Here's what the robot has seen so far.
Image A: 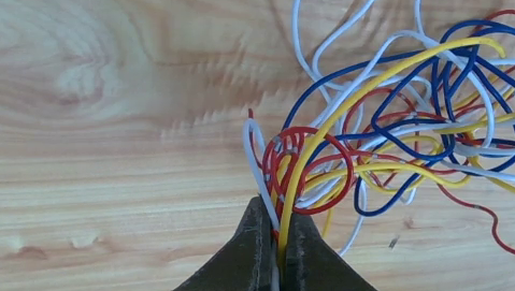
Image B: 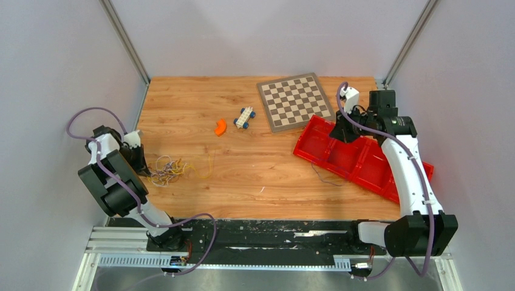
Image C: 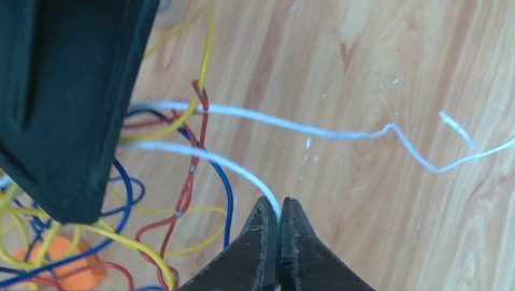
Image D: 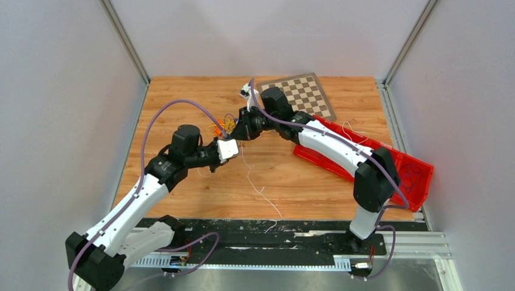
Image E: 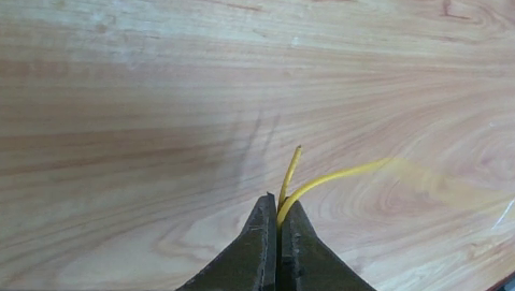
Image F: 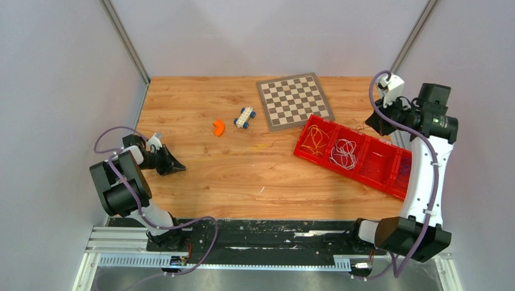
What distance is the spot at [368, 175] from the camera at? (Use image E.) Around 21.0 cm.
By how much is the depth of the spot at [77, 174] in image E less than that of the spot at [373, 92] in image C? 22.3 cm.
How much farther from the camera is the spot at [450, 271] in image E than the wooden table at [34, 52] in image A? 21.1 cm.
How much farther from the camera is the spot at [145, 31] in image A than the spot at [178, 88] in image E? 2.5 cm.
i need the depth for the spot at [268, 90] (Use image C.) Around 37.2 cm.
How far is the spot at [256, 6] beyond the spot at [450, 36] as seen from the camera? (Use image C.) Around 6.2 cm.
